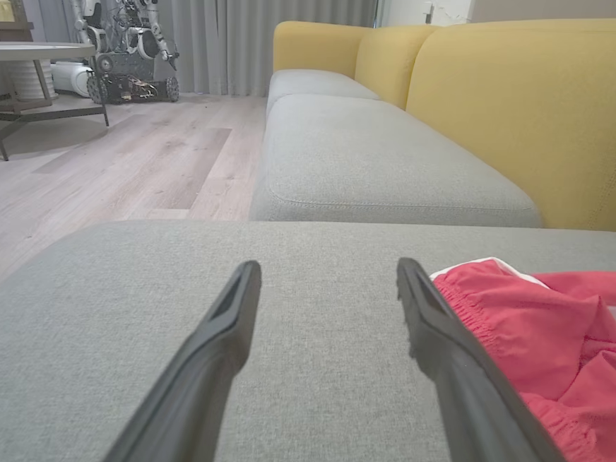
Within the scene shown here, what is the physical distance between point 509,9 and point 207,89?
2.887 metres

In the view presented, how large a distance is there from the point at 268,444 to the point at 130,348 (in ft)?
0.415

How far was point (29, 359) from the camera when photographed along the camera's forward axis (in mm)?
246

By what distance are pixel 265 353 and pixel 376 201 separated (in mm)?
412

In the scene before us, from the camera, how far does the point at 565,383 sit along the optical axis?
0.200 m

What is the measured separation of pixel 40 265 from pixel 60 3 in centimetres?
395.0

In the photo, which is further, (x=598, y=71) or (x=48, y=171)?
(x=48, y=171)

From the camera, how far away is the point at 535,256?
377mm

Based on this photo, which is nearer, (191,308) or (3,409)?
(3,409)

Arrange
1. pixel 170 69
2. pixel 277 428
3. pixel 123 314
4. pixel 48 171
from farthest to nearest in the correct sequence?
pixel 170 69 → pixel 48 171 → pixel 123 314 → pixel 277 428

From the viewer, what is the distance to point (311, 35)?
2603mm

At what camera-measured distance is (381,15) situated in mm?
3013

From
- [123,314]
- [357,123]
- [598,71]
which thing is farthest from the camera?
[357,123]

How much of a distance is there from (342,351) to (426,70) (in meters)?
1.371

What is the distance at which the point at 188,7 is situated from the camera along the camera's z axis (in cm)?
319.6

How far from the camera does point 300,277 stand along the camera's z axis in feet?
1.072

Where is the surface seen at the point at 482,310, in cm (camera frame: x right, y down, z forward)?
(11.7, 5.4, 22.4)

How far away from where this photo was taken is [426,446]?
19.1 cm

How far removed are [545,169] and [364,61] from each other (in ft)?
6.334

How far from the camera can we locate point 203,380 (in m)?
0.069

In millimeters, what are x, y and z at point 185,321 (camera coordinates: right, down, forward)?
(-96, 71, 275)

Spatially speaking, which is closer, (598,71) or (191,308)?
(191,308)

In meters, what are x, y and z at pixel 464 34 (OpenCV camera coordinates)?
(0.511, -0.645, 1.101)
